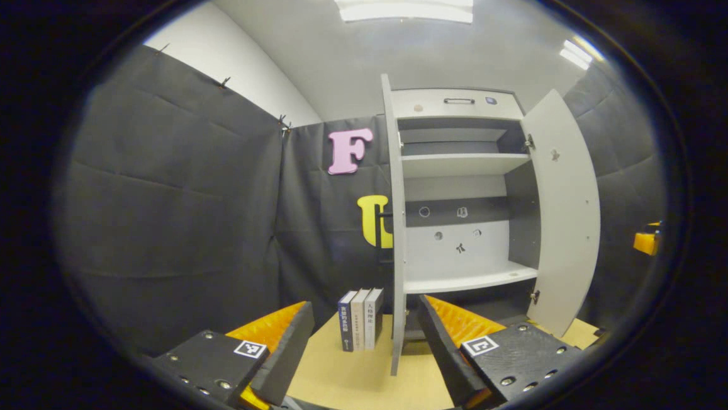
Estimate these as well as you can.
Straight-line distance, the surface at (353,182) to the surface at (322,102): 210.4 centimeters.
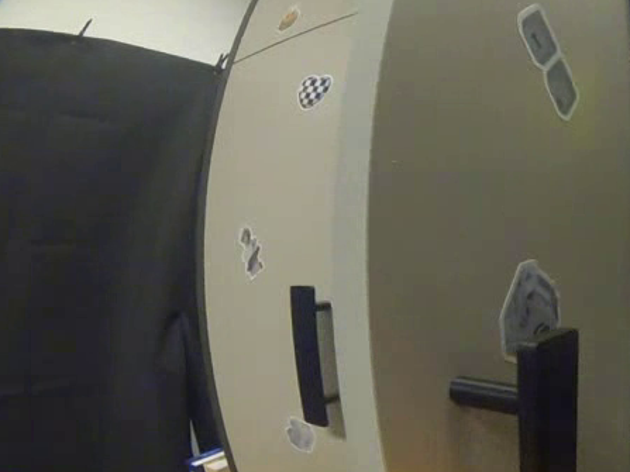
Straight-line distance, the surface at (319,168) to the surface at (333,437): 29.6 centimeters.
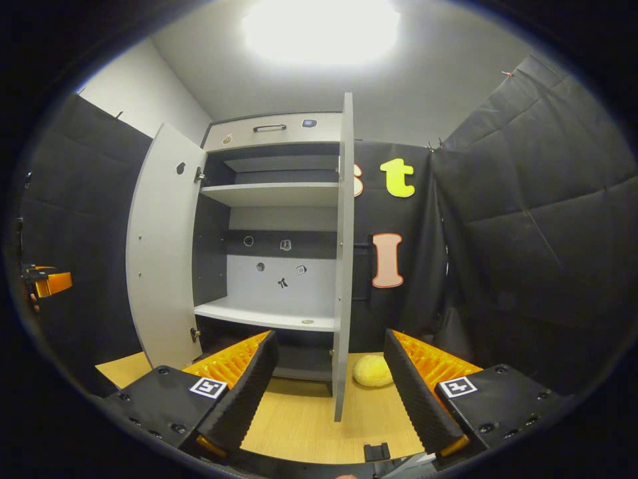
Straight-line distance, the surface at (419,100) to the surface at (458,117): 41.8 centimeters.
